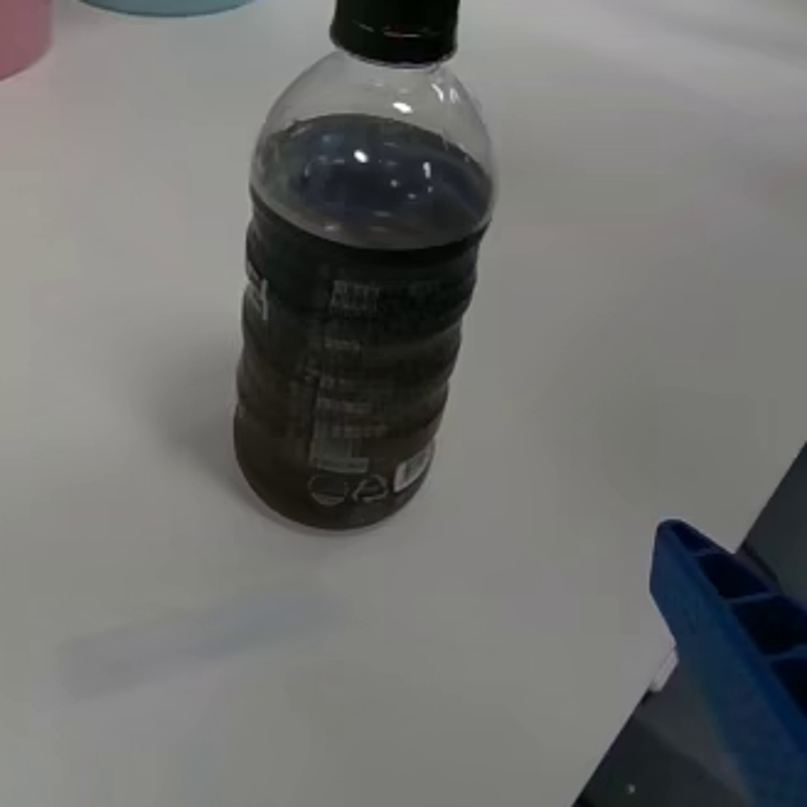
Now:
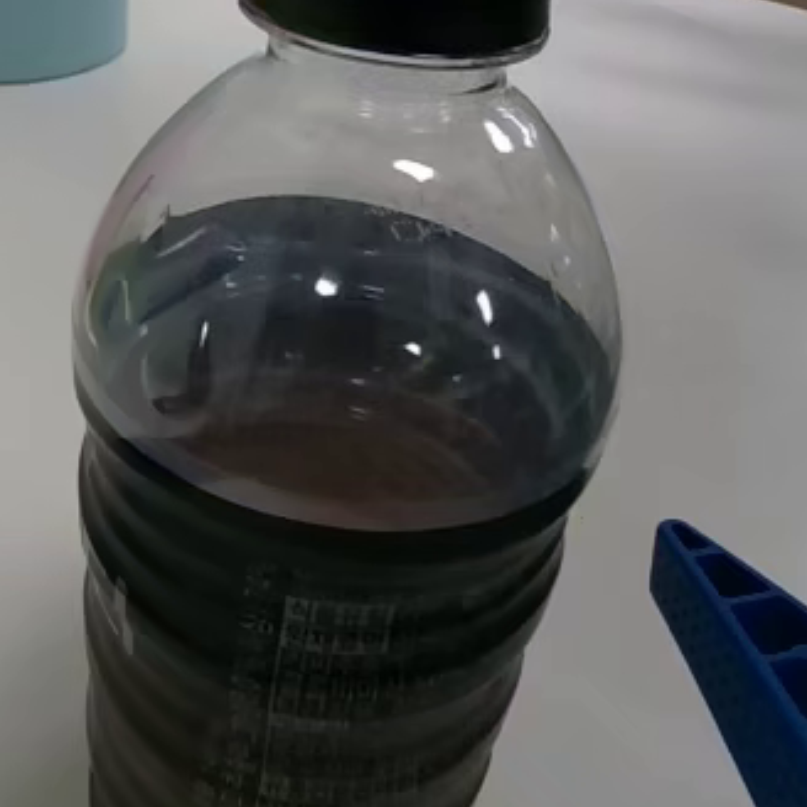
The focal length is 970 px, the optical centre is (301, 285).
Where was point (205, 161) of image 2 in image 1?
[313, 98]
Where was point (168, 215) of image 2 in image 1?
[295, 120]
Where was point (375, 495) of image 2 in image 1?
[371, 235]
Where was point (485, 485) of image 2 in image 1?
[418, 237]
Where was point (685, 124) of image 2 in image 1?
[716, 70]
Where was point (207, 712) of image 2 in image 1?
[299, 341]
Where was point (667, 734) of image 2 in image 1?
[568, 449]
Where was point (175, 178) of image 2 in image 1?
[301, 104]
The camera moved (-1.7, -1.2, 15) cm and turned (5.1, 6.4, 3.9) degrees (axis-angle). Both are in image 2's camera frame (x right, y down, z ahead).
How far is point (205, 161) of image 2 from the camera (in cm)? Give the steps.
Same point in image 1: (313, 98)
Lens distortion: small
Corrected for the turn = (313, 98) rotated by (-5.1, -6.4, -3.9) degrees = (195, 189)
Shift in y = 189 - 161 = 28 px
Pixels from centre = 189 - 285 = -96 px
Depth = (focal length × move down - pixels from centre × move ahead) / shift = (970 × (-1.2) - (-96) × 15) / 28 = (-1164 - (-1440)) / 28 = 276 / 28 = 9.9 cm
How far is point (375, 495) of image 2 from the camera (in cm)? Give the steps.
Same point in image 1: (371, 235)
Lens distortion: small
Corrected for the turn = (371, 235) rotated by (-5.1, -6.4, -3.9) degrees = (262, 320)
Shift in y = 320 - 495 = -175 px
Pixels from centre = 320 - 285 = 35 px
Depth = (focal length × move down - pixels from centre × move ahead) / shift = (970 × (-1.2) - 35 × 15) / (-175) = (-1164 - 525) / (-175) = -1689 / (-175) = 9.7 cm
